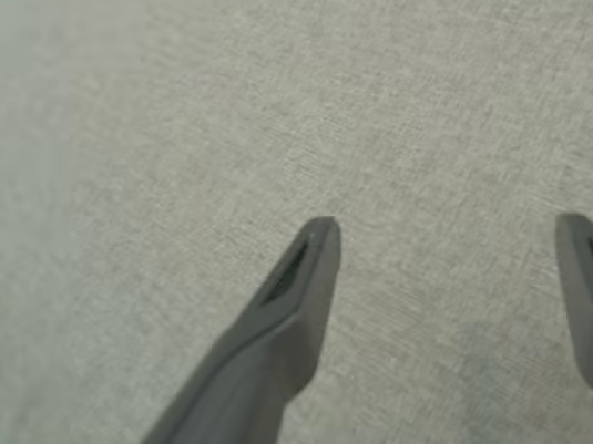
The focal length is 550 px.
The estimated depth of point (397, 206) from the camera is 18.3 centimetres.
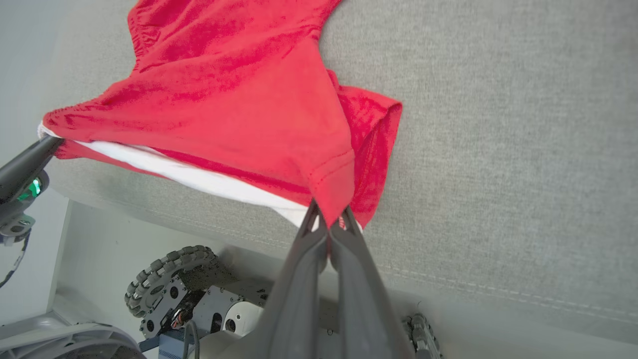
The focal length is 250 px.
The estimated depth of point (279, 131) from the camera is 18.8 centimetres.
